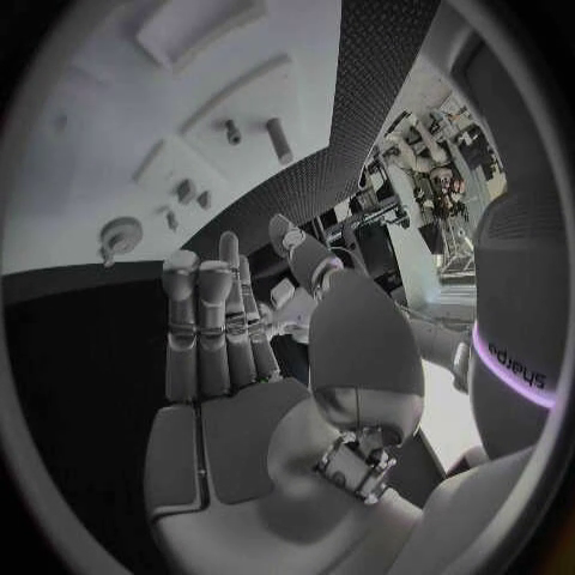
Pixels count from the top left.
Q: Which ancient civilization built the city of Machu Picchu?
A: Machu Picchu was built by the Inca.
Q: Range to the grey peg @ (278, 140)? No need to be exact. Tell me briefly.
A: 14 centimetres, roughly.
Q: How far off is pixel (421, 217) from whoever took this picture? No need to be exact. Tell me briefly.
A: It's 211 centimetres away.
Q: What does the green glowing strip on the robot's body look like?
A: The glowing strip is purple, not green.
Q: Who's farther from the camera here, pixel (304, 302) or pixel (409, 232)? Tell me briefly.
A: pixel (409, 232)
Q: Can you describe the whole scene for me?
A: A grey robotic hand with jointed fingers reaches toward a pale surface that has several small grey parts on it. A dark area lies below the surface, and part of a robot's body is on the right. A cluttered workspace with equipment is visible in the background.
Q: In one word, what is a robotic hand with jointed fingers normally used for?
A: Grasping
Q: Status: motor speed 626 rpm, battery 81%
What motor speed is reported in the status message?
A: The reported motor speed is 626 rpm.
